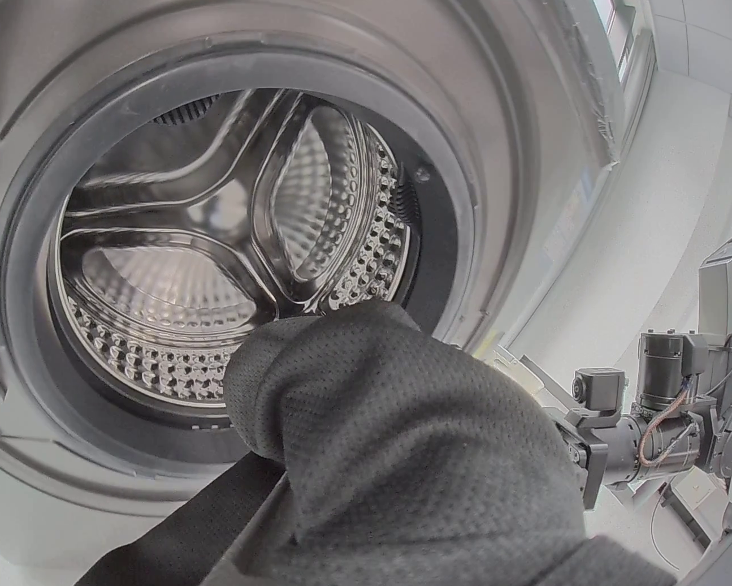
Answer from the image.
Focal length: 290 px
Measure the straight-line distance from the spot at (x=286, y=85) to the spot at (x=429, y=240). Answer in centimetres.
16.6 centimetres.
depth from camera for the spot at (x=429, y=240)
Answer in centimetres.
23.8 centimetres.
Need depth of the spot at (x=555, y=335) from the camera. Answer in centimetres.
199.0 centimetres.
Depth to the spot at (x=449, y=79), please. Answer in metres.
0.143 metres.
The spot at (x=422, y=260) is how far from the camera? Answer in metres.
0.264 metres.
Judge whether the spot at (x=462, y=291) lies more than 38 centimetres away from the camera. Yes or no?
No.
